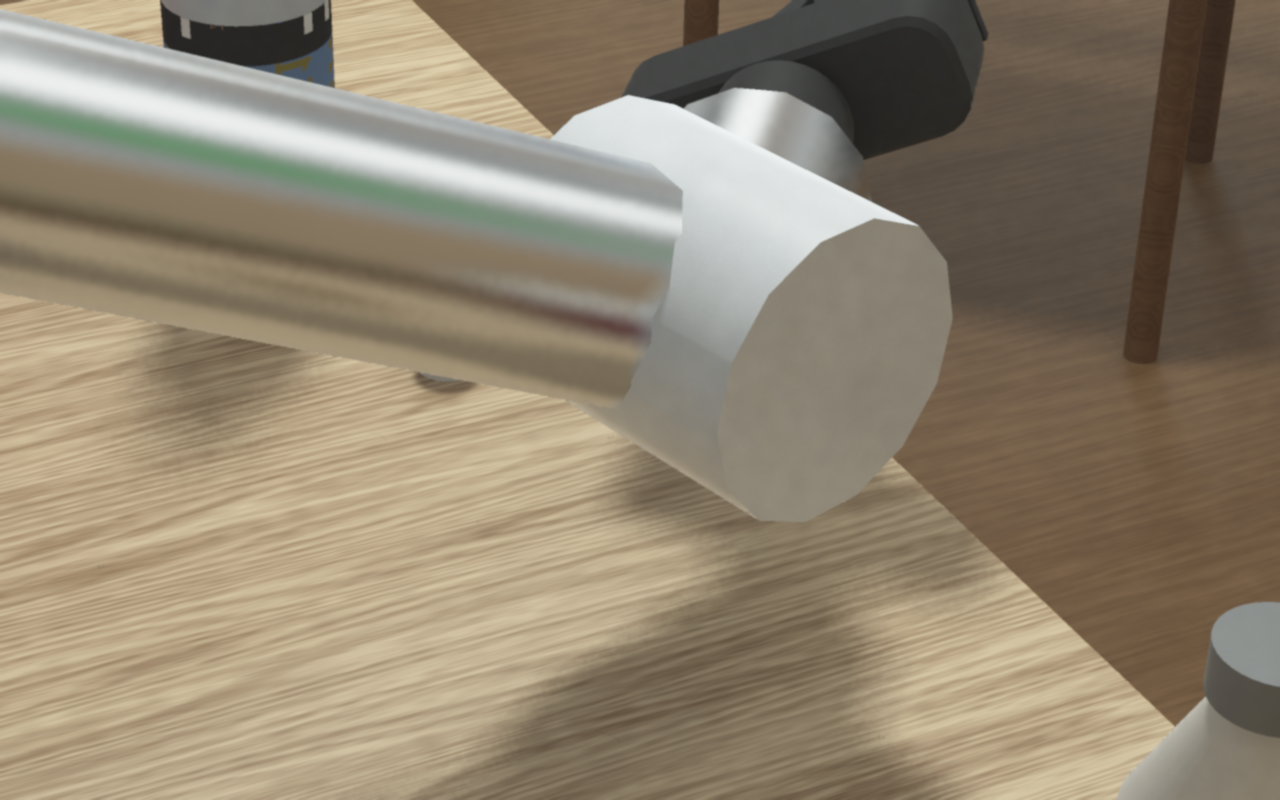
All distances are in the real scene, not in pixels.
<question>I'm wondering how far point (1231, 367) is from point (1279, 691).</question>
<answer>Around 1680 mm</answer>
<question>Point (263, 477) and point (481, 349): which of them is farther from the lens?</question>
<answer>Point (263, 477)</answer>
<question>What distance is point (1238, 680) from the camera at?</question>
<answer>Around 557 mm</answer>
<question>Find the depth of point (591, 409).</question>
<answer>Around 764 mm</answer>
<question>So how much further back is point (1231, 367) than point (1279, 691), then?</question>
<answer>Around 1641 mm</answer>
<question>Give me the range from the camera to point (380, 126).</question>
<answer>Around 693 mm</answer>
<question>Measure point (1238, 680) to point (481, 349), straight line.</question>
<answer>Around 235 mm</answer>
<question>How distant is point (591, 409) from point (263, 477)?</question>
<answer>Around 180 mm</answer>
